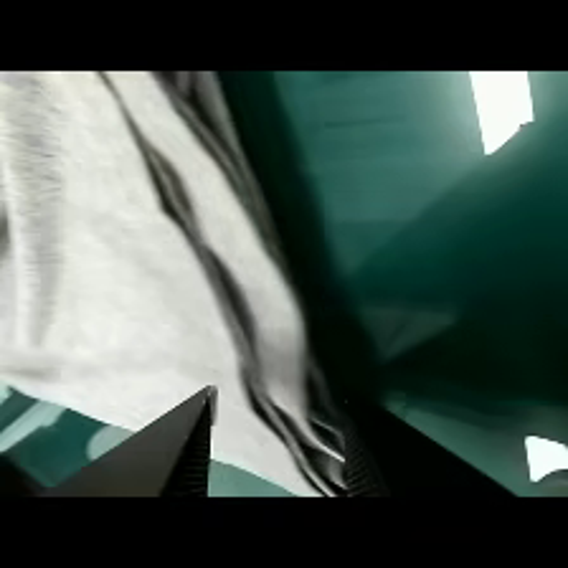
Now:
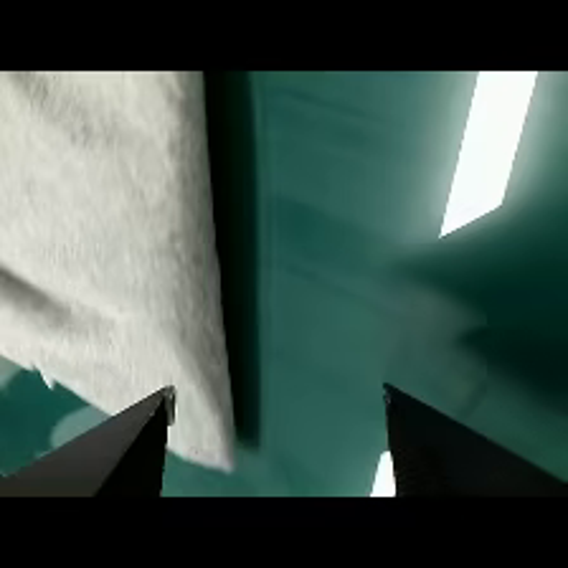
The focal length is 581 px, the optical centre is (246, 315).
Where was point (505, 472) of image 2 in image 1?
on the gripper
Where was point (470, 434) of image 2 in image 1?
on the gripper
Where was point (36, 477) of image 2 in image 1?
on the gripper
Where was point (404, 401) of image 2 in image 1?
on the gripper
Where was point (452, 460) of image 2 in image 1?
on the gripper
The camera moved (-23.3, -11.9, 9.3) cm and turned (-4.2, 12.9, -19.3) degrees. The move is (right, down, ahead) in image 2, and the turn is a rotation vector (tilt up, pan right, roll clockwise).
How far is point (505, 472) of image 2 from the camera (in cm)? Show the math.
Same point in image 1: it moves with the camera, so can't triangulate
Depth by eye ≈ 11.0 cm
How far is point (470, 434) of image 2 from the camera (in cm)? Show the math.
Same point in image 1: it moves with the camera, so can't triangulate
Depth by eye ≈ 12.8 cm
